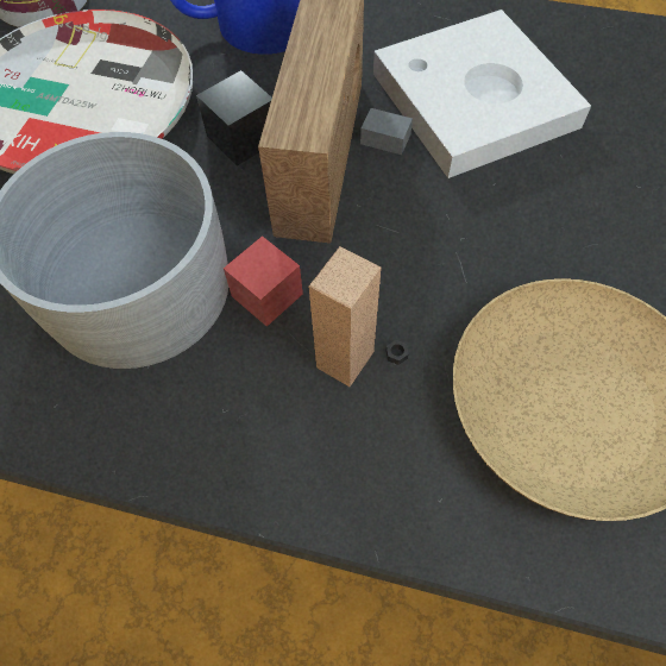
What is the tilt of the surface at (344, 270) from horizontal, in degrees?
Roughly 0 deg

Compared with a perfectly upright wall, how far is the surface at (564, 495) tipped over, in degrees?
Roughly 51 deg

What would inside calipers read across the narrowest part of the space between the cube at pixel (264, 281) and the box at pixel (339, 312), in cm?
Roughly 4 cm

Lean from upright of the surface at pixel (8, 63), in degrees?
Roughly 64 deg

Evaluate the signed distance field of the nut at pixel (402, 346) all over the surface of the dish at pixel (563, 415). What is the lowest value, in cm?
Roughly 3 cm

